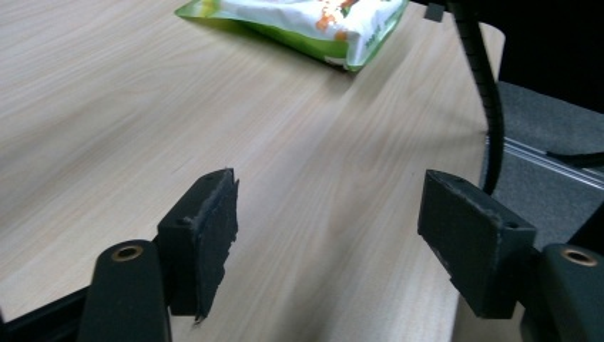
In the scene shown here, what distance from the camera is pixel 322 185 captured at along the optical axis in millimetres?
190

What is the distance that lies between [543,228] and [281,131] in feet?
3.688

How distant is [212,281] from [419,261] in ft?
0.401

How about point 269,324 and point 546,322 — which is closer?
point 546,322

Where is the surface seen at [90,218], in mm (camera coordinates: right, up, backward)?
(-111, -25, -162)

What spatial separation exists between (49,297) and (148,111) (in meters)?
0.127

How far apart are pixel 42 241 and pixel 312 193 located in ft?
0.462

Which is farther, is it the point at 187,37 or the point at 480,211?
the point at 187,37

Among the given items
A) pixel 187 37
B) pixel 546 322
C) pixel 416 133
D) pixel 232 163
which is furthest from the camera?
pixel 187 37

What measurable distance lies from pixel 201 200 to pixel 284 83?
19.2 centimetres

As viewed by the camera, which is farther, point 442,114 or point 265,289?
point 442,114

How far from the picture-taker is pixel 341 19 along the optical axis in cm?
24.1

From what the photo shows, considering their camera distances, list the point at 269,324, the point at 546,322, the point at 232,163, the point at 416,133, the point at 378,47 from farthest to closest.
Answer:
the point at 378,47 > the point at 416,133 > the point at 232,163 > the point at 269,324 > the point at 546,322

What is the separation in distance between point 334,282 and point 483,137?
169 millimetres

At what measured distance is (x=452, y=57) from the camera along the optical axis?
310mm

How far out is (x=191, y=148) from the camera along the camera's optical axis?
0.652ft

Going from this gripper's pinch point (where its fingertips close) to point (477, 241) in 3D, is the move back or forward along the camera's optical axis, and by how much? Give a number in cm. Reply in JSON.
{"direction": "back", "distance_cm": 3.8}

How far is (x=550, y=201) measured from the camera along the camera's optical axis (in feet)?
3.467

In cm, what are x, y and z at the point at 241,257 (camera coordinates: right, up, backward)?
(-3.1, -4.3, -15.6)

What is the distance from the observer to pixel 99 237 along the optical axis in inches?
6.13

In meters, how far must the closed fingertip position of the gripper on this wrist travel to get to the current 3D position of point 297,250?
0.060

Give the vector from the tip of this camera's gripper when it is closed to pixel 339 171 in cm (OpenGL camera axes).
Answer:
(1.4, 0.7, -8.5)

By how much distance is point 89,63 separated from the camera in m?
0.245

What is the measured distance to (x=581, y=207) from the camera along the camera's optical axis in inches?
41.51

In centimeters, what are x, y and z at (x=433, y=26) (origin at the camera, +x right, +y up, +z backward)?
(15.0, 16.6, -35.1)

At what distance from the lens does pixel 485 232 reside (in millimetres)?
73

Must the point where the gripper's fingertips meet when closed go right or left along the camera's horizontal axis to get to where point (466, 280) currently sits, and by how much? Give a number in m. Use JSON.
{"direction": "right", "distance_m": 0.033}
